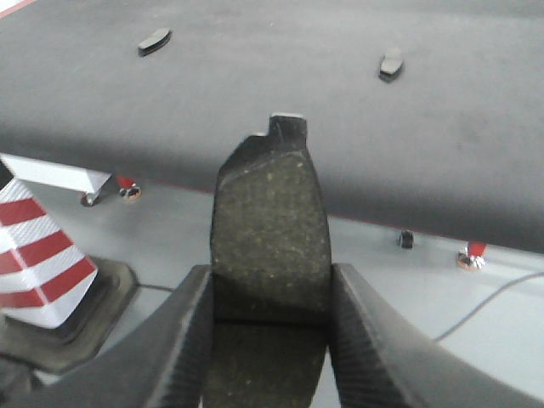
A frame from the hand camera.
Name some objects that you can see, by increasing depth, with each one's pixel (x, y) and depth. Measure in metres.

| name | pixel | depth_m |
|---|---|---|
| small grey metal object | [271, 261] | 0.119 |
| small grey metal object | [392, 63] | 0.743 |
| small grey metal object | [160, 37] | 0.860 |
| red white striped cone | [44, 277] | 1.118 |

